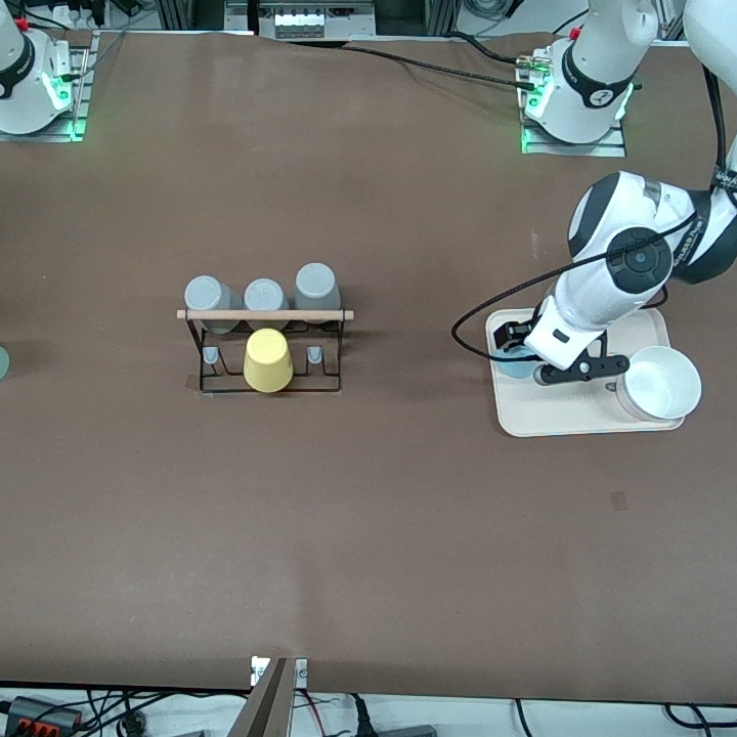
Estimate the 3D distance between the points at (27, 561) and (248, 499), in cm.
34.8
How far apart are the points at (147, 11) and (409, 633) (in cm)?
212.9
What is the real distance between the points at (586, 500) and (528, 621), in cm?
21.0
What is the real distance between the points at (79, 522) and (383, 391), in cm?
52.7
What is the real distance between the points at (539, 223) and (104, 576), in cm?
95.1
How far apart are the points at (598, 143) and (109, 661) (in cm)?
123.7
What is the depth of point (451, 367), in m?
1.12
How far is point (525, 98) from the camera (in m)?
1.28
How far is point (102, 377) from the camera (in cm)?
111.8
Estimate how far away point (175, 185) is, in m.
1.24
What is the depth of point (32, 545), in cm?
102.6
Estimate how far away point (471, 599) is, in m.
1.00
